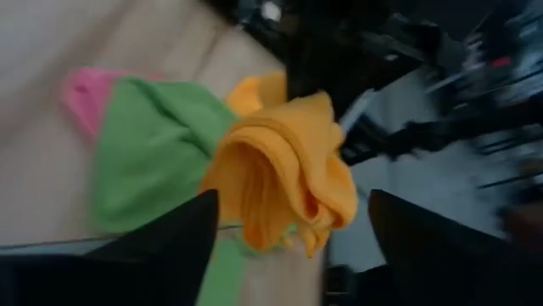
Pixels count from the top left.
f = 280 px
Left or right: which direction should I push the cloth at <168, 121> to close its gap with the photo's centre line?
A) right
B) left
A
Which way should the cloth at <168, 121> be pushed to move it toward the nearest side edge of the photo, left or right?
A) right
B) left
B
